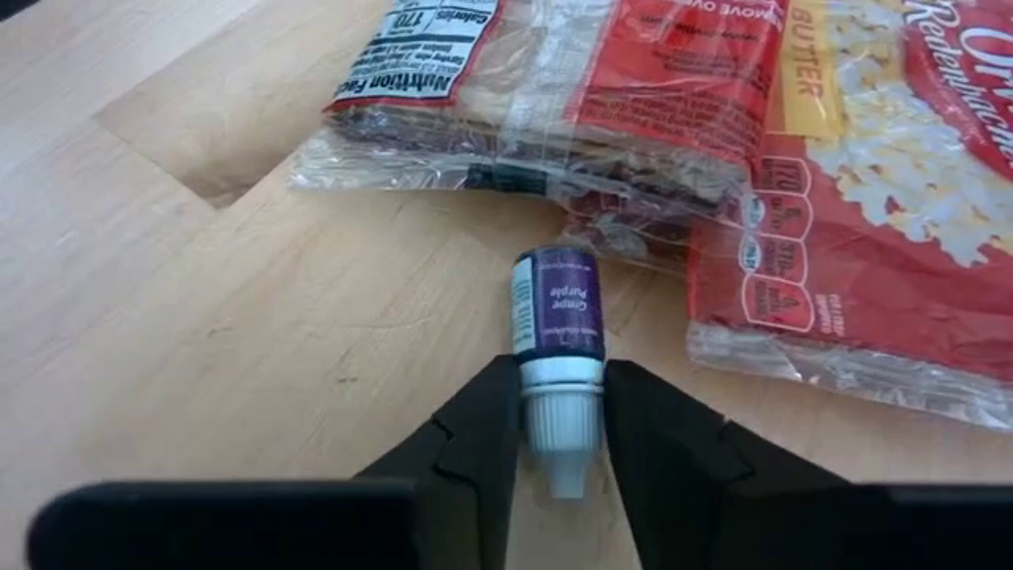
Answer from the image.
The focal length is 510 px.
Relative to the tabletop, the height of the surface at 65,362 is 0mm.
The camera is 112mm above the tabletop.
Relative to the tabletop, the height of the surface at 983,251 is 30mm.
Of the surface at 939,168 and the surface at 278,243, the surface at 939,168 is higher.
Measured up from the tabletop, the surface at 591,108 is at 30mm.
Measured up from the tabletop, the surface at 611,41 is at 31mm.
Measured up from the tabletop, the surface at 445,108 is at 23mm.
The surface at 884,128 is 29mm above the tabletop.
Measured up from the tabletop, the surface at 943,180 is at 30mm.
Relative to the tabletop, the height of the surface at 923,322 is 27mm.
